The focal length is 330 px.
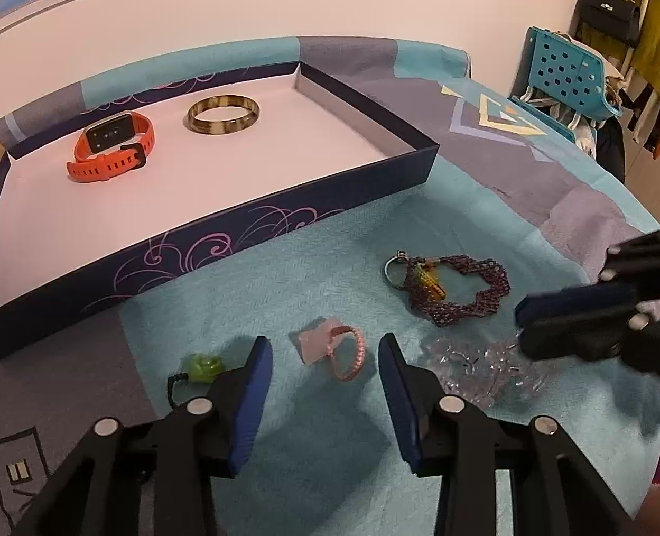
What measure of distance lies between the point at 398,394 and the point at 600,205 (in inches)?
12.59

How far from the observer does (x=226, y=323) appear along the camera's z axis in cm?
13.4

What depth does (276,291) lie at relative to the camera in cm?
14.8

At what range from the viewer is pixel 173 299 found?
13.7 centimetres

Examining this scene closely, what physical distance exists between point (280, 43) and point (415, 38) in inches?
9.95

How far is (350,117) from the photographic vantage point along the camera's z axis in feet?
0.835

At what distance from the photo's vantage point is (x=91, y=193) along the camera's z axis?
170 millimetres

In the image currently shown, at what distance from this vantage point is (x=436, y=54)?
17.64 inches

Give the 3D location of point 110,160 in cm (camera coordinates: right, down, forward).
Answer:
(-14.5, -7.0, 17.0)

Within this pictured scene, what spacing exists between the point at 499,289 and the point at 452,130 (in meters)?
0.190

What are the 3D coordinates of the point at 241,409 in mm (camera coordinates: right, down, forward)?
(-23, 37, 77)

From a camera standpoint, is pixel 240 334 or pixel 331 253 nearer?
pixel 240 334

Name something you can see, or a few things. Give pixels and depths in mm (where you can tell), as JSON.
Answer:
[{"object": "small charm", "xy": [203, 368], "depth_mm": 113}, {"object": "box", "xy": [195, 248], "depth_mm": 137}, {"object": "bangle", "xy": [224, 114]}, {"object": "beaded necklace", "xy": [448, 288]}, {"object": "clear bracelet", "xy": [475, 370]}, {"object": "wall", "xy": [374, 10], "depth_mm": 351}]

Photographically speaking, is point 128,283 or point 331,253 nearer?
point 128,283

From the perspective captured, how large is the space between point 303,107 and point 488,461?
292mm

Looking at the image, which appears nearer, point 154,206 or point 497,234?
point 154,206

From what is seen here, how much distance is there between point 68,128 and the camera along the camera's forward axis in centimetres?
18.6

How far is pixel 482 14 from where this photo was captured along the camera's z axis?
445mm
